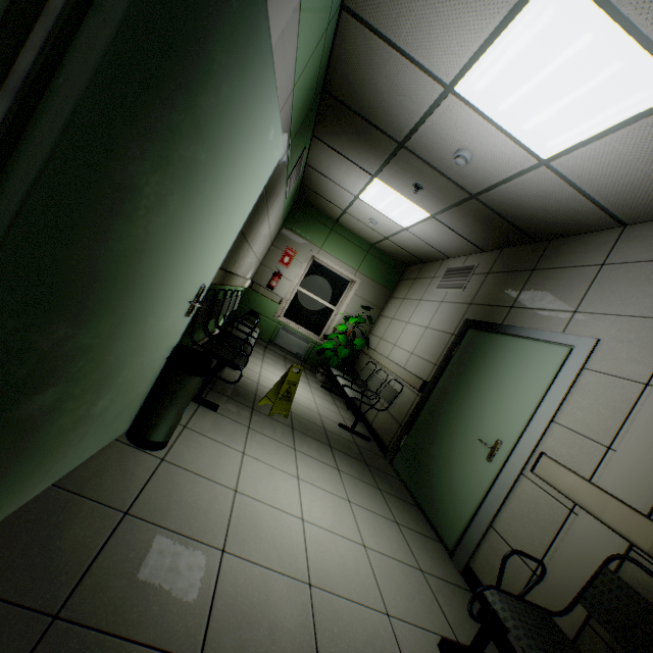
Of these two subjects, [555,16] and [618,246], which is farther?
[618,246]

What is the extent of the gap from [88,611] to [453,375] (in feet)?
12.4

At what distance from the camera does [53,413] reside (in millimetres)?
1148

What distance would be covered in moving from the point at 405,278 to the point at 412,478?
4.80m

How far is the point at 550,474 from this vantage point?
237 cm

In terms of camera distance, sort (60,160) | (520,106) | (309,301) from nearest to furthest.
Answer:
(60,160) < (520,106) < (309,301)

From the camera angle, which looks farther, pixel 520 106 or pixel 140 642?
pixel 520 106

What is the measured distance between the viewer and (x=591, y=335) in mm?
2691

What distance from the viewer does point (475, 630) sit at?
6.86 feet

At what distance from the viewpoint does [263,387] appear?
455 centimetres

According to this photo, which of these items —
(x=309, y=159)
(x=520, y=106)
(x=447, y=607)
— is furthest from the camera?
(x=309, y=159)

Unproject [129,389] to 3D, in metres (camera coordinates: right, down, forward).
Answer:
(-1.04, 0.33, 1.71)

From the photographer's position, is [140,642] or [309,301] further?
[309,301]

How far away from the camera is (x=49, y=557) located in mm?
1200

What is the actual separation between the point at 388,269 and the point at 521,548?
20.2 feet

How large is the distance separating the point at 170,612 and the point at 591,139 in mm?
3629

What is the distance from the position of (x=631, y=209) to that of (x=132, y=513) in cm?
408

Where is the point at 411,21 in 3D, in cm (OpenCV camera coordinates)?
(58, -206, 221)

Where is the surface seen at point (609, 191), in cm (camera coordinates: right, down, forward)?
(229, -110, 264)

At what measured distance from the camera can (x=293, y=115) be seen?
2.82 meters

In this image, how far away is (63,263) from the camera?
0.82 metres

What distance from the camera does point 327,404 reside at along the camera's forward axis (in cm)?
554

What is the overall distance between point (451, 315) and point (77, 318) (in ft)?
15.3
